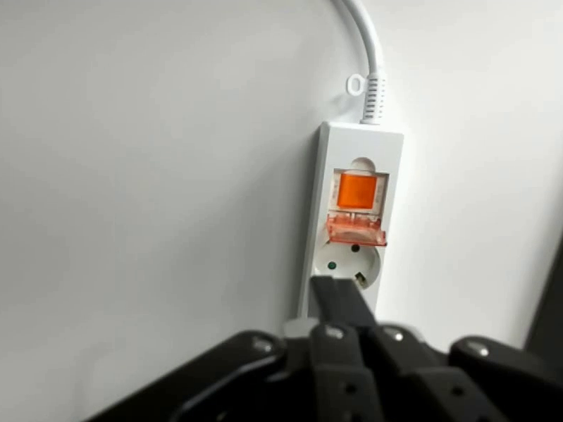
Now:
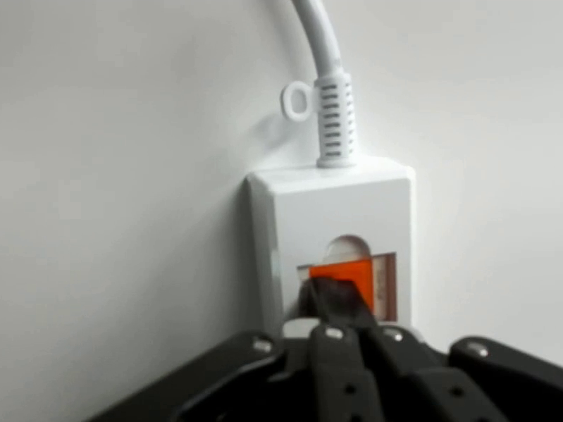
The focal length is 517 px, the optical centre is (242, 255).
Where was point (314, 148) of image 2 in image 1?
[360, 113]
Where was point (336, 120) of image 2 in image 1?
[374, 98]
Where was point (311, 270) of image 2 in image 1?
[341, 175]
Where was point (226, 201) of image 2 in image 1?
[307, 137]
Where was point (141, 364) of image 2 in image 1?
[244, 226]
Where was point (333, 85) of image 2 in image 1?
[376, 79]
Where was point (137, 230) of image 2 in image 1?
[256, 146]
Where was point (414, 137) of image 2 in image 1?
[424, 115]
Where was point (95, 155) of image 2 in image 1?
[241, 102]
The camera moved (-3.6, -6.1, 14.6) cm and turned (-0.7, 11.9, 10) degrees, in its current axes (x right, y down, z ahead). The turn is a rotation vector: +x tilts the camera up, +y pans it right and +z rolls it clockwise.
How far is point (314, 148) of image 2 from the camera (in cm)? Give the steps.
Same point in image 1: (360, 113)
Lens distortion: small
Without the rotation = (360, 113) rotated by (0.7, -11.9, -10) degrees = (225, 100)
Parallax in x = 225 - 314 = -89 px
Pixels from centre = 225 - 242 = -17 px
Depth = (focal length · move right - pixels from centre · move ahead) / parallax = (517 · (-3.6) - (-17) · 14.6) / (-89) = (-1861.2 - (-248.2)) / (-89) = -1613 / (-89) = 18.1 cm
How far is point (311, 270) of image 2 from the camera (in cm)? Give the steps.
Same point in image 1: (341, 175)
Lens distortion: small
Without the rotation = (341, 175) rotated by (0.7, -11.9, -10) degrees = (217, 163)
Parallax in y = 163 - 270 = -107 px
Pixels from centre = 163 - 255 = -92 px
Depth = (focal length · move down - pixels from centre · move ahead) / parallax = (517 · (-6.1) - (-92) · 14.6) / (-107) = (-3153.7 - (-1343.2)) / (-107) = -1810.5 / (-107) = 16.9 cm
